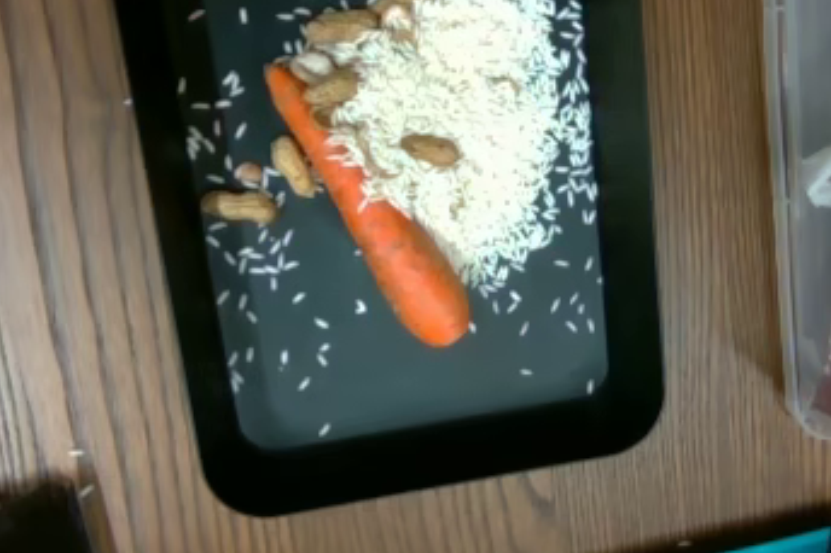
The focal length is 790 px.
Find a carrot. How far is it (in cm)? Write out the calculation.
Pixel: (419, 283)
Edges: (281, 67), (455, 340)
Apparent size = sqrt((455 - 281)**2 + (340 - 67)**2) = 324 px
Actual size ~ 12.6 cm
Depth = focal length * actual size / apparent size = 790 * 12.6 / 324 = 30.7 cm
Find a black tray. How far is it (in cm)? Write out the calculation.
Pixel: (414, 416)
Edges: (147, 170), (645, 132)
Apparent size = sqrt((645 - 147)**2 + (170 - 132)**2) = 499 px
Actual size ~ 20.5 cm
Depth = focal length * actual size / apparent size = 790 * 20.5 / 499 = 32.5 cm
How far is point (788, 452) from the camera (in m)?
0.383
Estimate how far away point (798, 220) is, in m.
0.351
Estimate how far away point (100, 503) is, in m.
0.330
